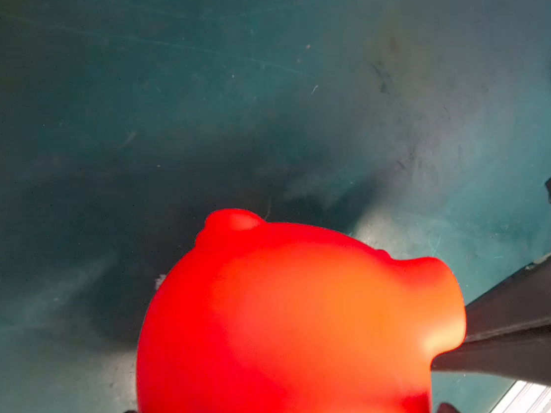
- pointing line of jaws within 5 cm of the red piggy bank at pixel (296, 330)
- Yes
